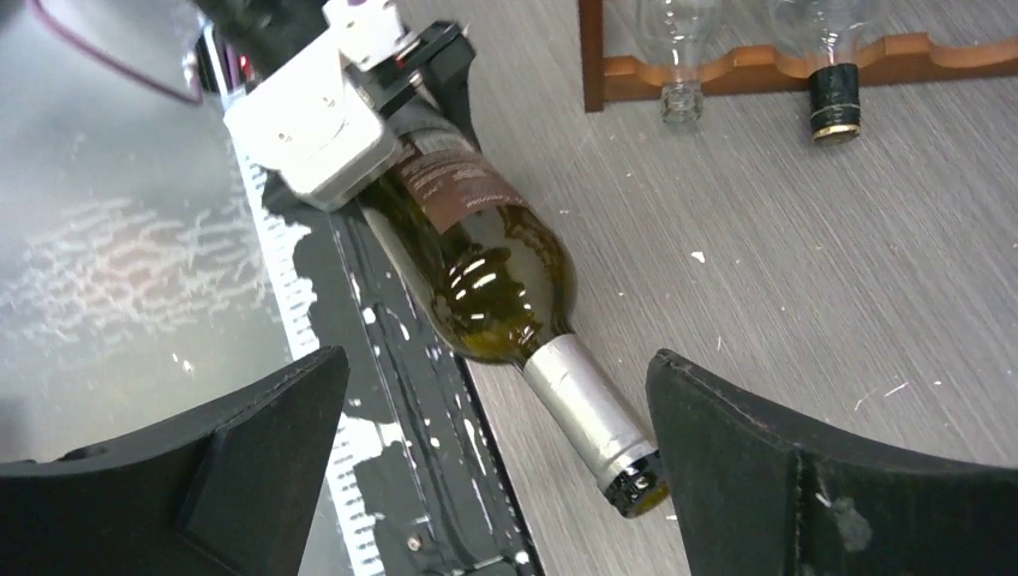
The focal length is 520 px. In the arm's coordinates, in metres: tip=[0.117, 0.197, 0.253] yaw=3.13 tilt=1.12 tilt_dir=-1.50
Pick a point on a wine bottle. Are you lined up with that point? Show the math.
Wine bottle: at (481, 263)
Spot straight below the gripper: (522, 376)
Error right in the picture ≈ -0.016 m
Error up in the picture ≈ 0.048 m
Picture right, in the arm's axes = (cos(yaw), sin(yaw)) = (cos(3.13), sin(3.13)) = (-1.000, 0.012)
Picture up, in the arm's axes = (-sin(yaw), cos(yaw)) = (-0.012, -1.000)
Move = error right × picture right + error up × picture up = -0.016 × (-1.000, 0.012) + 0.048 × (-0.012, -1.000) = (0.015, -0.048) m
Target = tip + move = (0.117, 0.197) + (0.015, -0.048) = (0.132, 0.149) m
Length of the move = √(0.015² + (-0.048)²) = 0.050 m
Lined up (within 0.02 m)? 0.050 ≥ 0.02, so no
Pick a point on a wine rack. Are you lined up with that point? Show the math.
Wine rack: at (903, 59)
Spot straight below the gripper: (522, 376)
Error right in the picture ≈ 0.245 m
Error up in the picture ≈ 0.219 m
Picture right, in the arm's axes = (cos(yaw), sin(yaw)) = (cos(3.13), sin(3.13)) = (-1.000, 0.012)
Picture up, in the arm's axes = (-sin(yaw), cos(yaw)) = (-0.012, -1.000)
Move = error right × picture right + error up × picture up = 0.245 × (-1.000, 0.012) + 0.219 × (-0.012, -1.000) = (-0.248, -0.216) m
Target = tip + move = (0.117, 0.197) + (-0.248, -0.216) = (-0.131, -0.019) m
Length of the move = √((-0.248)² + (-0.216)²) = 0.329 m
Lined up (within 0.02 m)? 0.329 ≥ 0.02, so no
